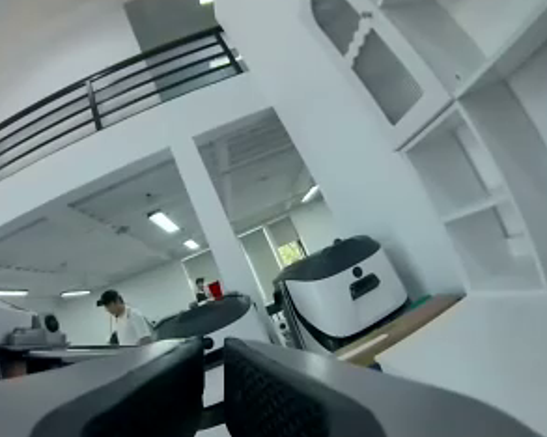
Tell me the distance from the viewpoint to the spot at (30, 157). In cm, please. Close to 217.9 cm.
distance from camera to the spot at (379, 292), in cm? Estimated at 134.5 cm.
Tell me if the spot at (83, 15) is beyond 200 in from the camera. no
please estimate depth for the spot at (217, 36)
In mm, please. Approximately 2675 mm.
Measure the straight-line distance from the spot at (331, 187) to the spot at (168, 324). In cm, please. Estimated: 143.2 cm.
